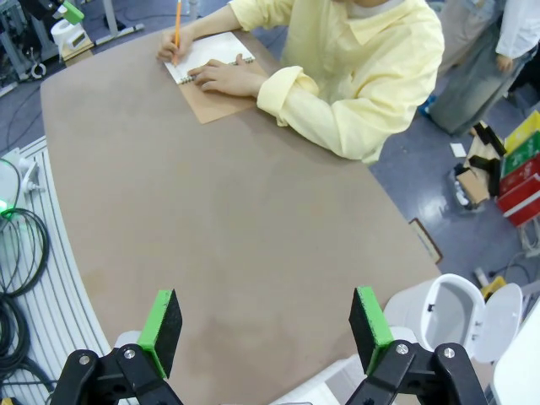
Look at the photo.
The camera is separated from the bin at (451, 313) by 18 in.
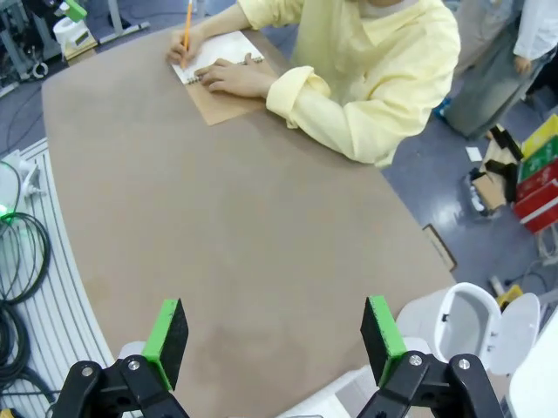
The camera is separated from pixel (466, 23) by 49 in.
